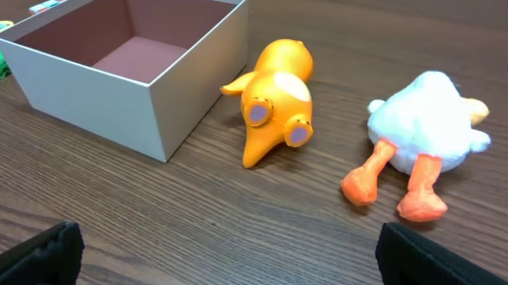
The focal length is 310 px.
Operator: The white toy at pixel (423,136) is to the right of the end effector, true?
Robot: yes
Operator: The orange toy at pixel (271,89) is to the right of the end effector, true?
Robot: yes
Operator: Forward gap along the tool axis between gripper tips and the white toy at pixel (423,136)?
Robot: 146 mm
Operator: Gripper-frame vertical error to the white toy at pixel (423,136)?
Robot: down: 36 mm
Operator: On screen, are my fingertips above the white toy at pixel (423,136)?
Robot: no
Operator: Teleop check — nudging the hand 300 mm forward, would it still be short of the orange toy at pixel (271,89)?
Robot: no
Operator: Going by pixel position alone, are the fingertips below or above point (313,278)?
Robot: above
